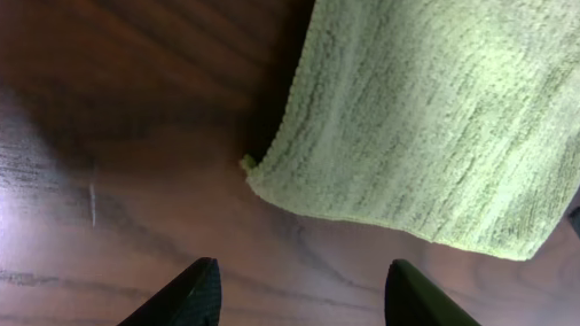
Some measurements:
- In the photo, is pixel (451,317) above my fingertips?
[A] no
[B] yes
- [A] no
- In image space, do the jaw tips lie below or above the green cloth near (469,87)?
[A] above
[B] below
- [B] below
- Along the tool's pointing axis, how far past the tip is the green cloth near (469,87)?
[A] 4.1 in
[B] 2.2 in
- [A] 4.1 in
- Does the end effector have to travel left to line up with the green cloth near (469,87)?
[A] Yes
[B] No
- [B] No
